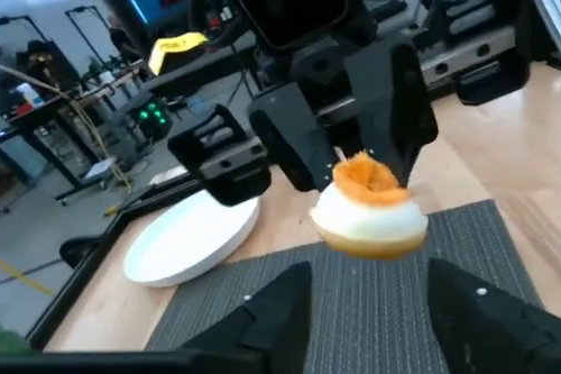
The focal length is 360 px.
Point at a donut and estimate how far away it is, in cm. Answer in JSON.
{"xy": [369, 219], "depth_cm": 10.3}
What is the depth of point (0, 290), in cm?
283.4
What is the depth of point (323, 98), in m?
0.186
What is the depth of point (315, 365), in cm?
27.3
